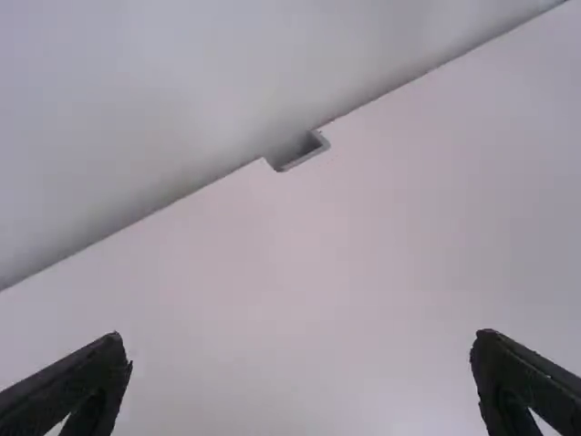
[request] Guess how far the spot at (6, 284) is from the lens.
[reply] Relative to the camera, the spot at (6, 284) sits at a depth of 327 mm.
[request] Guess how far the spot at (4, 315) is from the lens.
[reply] Relative to the camera, the spot at (4, 315) sits at a depth of 291 mm.
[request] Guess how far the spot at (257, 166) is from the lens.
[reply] Relative to the camera, the spot at (257, 166) sits at a depth of 363 mm.
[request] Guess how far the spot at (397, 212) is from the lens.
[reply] Relative to the camera, the spot at (397, 212) sits at a depth of 319 mm.
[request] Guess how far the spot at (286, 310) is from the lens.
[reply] Relative to the camera, the spot at (286, 310) sits at a depth of 276 mm.
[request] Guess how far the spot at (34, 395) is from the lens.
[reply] Relative to the camera, the spot at (34, 395) sits at a depth of 64 mm.
